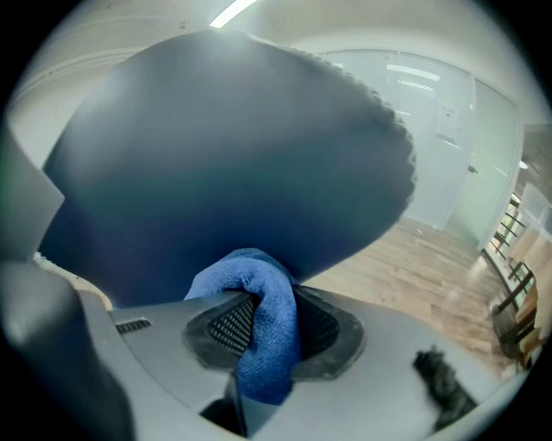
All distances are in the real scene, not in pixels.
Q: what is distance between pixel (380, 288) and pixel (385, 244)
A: 54.7 centimeters
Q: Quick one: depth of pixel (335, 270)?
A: 80.1 centimeters
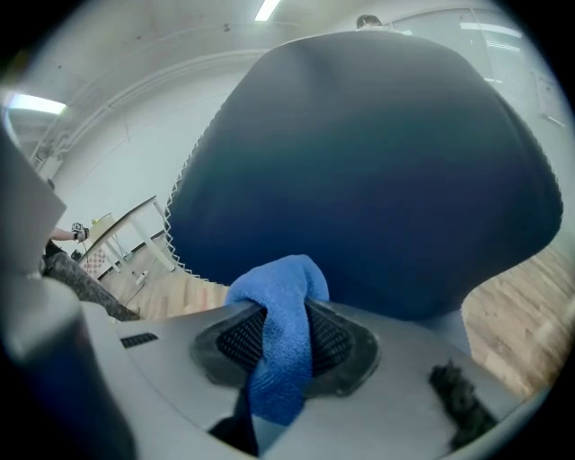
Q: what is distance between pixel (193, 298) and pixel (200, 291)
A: 8.1 centimeters
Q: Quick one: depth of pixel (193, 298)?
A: 85.2 centimeters
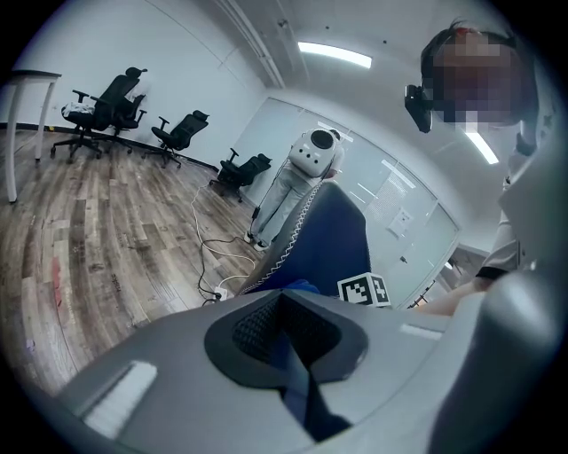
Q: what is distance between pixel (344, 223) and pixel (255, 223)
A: 116.5 centimeters
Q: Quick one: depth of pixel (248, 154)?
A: 293.5 centimeters
